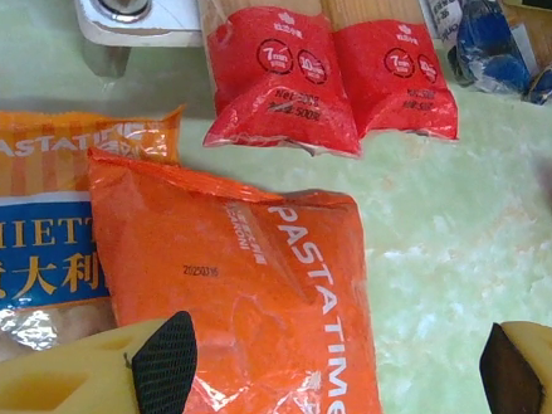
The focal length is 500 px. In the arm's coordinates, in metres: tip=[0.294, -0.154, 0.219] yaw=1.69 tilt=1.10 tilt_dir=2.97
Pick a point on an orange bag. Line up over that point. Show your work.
Orange bag: pixel (245, 298)
Where the gripper would land: (141, 385)
Gap right in the image ≈ 0.025 m
Gap up in the image ≈ 0.032 m
Image right, in the arm's axes = (cos(yaw), sin(yaw)) = (cos(1.69), sin(1.69)) = (-0.119, 0.993)
Image up, in the arm's axes = (-sin(yaw), cos(yaw)) = (-0.993, -0.119)
Move = gap right × image right + gap up × image up = 0.025 × (-0.119, 0.993) + 0.032 × (-0.993, -0.119) = (-0.035, 0.021) m
Target = tip + move = (0.294, -0.154) + (-0.035, 0.021) = (0.259, -0.133) m
Length of the move = √((-0.035)² + 0.021²) = 0.041 m
Lined up to begin with (within 0.02 m)? 0.041 ≥ 0.02, so no
